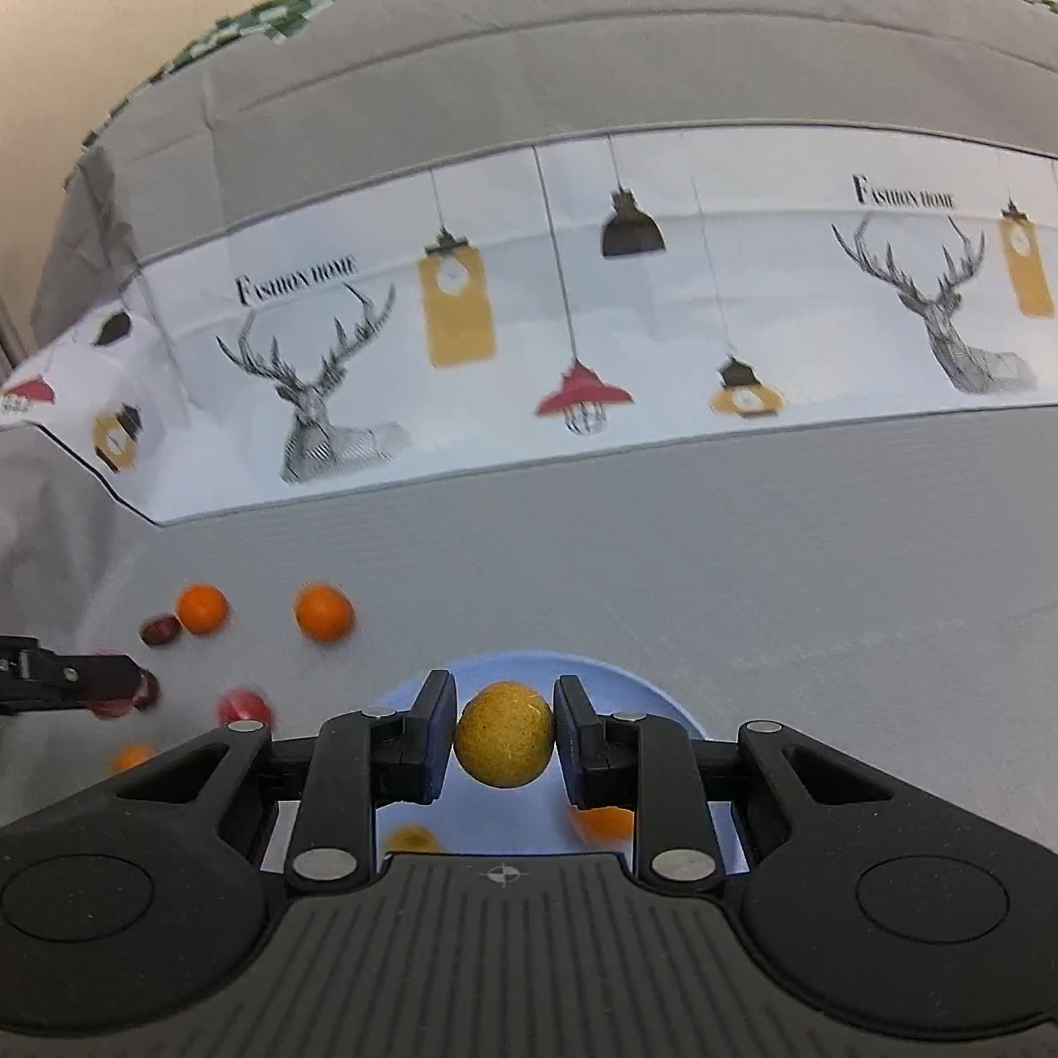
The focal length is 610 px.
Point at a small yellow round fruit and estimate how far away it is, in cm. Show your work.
Location: (504, 729)
Edges: (482, 782), (530, 687)
Size in pixels = sqrt((530 - 482)**2 + (782 - 687)**2) = 106 px
True size ~ 2.3 cm
Distance from the camera = focal length * true size / size in pixels = 610 * 2.3 / 106 = 13.2 cm
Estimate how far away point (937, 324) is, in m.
0.45
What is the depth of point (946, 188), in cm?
41.9
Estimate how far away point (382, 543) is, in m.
0.44
